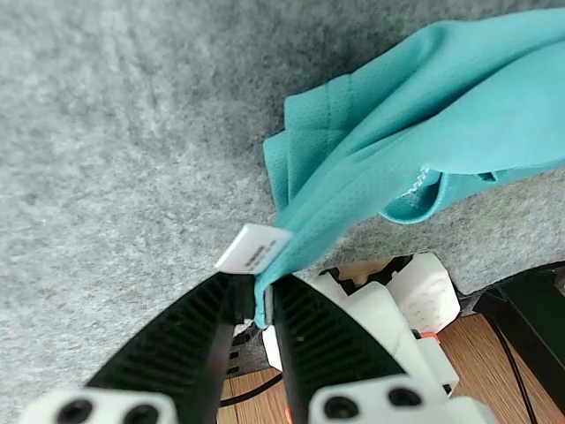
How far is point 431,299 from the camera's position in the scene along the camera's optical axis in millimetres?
203

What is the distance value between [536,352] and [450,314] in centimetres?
7.3

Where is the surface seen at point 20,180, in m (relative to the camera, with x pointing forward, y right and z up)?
(0.121, -0.076, 0.008)

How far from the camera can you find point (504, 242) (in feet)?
0.72

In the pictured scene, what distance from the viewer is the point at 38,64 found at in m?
0.10

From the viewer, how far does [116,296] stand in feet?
0.55

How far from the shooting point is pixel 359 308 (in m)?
0.17

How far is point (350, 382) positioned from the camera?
0.08 meters

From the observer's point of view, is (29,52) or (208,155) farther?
(208,155)

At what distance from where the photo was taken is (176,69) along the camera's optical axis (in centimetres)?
11.2

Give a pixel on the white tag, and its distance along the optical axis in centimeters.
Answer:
(253, 248), 11.0 centimeters

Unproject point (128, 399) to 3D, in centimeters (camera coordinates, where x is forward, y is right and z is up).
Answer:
(7.3, -2.6, -3.5)

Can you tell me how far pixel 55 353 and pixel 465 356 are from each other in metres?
0.32

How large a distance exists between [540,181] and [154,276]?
0.608 ft

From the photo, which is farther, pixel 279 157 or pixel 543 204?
pixel 543 204

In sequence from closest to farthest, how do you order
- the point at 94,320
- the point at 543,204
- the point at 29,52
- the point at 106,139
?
the point at 29,52 → the point at 106,139 → the point at 94,320 → the point at 543,204

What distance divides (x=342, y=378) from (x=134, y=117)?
0.294ft

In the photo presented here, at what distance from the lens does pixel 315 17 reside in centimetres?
11.3

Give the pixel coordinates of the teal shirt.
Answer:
(424, 116)
